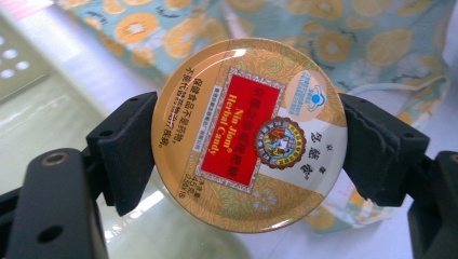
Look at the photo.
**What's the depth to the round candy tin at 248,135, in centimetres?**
7.6

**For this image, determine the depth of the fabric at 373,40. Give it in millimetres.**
299

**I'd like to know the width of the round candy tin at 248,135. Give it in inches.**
2.5

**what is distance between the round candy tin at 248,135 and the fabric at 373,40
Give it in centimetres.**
30.9

